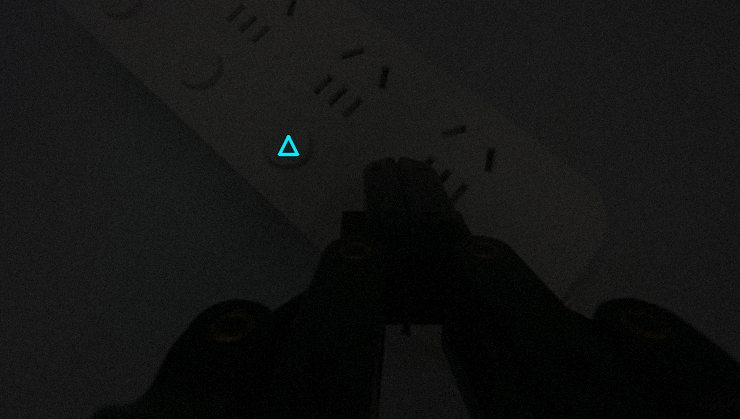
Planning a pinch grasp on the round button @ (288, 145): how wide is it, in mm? Approximately 14 mm
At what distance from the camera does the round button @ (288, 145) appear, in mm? Approximately 115 mm
